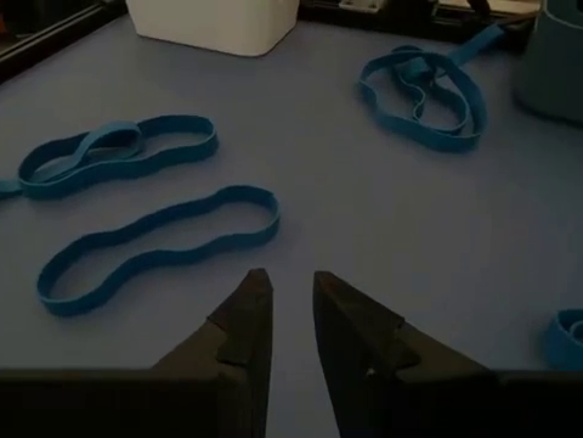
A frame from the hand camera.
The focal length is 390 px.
If an object at the centre and the blue strip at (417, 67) were listed from right to left, would the blue strip be listed after or before the centre object?
[A] before [B] after
A
Which side, left or right, should the arm veer to avoid clipping the blue strip?
[A] right [B] left
B
